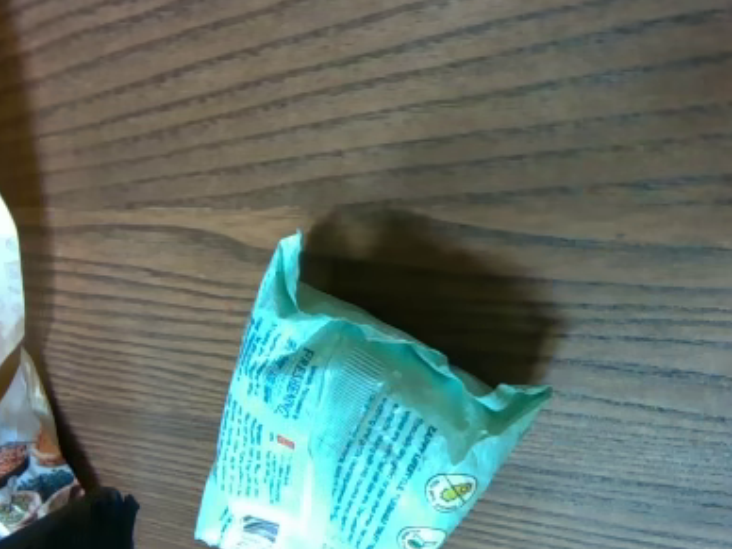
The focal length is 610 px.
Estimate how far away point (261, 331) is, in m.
0.146
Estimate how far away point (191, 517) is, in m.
0.229
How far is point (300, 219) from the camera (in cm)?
16.2
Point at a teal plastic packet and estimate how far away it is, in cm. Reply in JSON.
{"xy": [368, 436], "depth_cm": 14.1}
